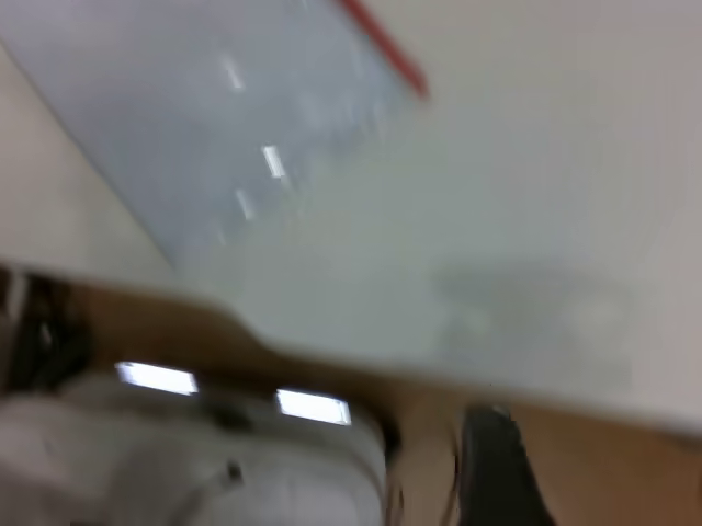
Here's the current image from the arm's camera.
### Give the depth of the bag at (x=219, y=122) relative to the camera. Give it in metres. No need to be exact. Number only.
0.51

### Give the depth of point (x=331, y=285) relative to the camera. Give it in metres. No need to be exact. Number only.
0.50

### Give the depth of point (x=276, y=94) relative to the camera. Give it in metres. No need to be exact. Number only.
0.51

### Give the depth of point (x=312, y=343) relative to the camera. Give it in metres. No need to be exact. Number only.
0.51

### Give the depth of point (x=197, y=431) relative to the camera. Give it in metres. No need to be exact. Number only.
0.81

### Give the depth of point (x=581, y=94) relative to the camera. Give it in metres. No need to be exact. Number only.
0.49

